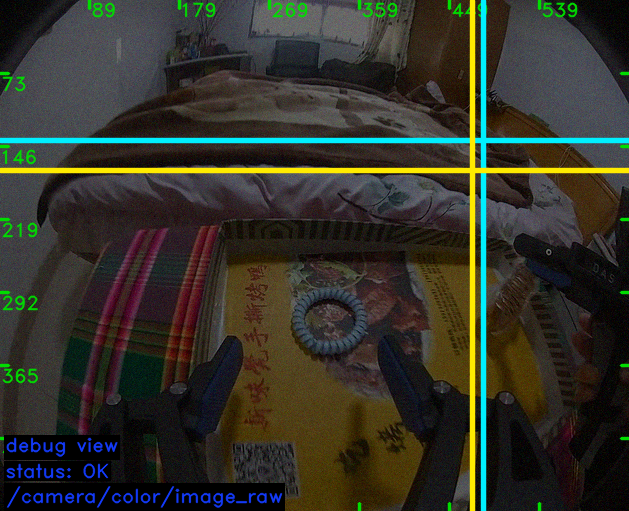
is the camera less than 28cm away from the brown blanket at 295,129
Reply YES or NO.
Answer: NO
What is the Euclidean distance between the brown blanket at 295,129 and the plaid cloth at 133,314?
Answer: 55.2cm
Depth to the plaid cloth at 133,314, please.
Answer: 15.7cm
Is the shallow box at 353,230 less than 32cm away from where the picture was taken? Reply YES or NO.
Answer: YES
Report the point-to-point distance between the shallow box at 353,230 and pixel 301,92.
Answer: 89.8cm
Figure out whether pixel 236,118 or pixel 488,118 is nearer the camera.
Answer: Pixel 236,118
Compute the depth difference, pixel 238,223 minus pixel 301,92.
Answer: -58.4cm
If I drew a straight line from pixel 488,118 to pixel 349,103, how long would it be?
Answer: 131.3cm
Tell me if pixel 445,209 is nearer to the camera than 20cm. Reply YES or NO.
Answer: NO
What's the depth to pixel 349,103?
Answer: 84.9cm
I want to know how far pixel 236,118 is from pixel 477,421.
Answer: 71.9cm
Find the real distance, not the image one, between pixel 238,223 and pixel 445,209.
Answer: 41.0cm
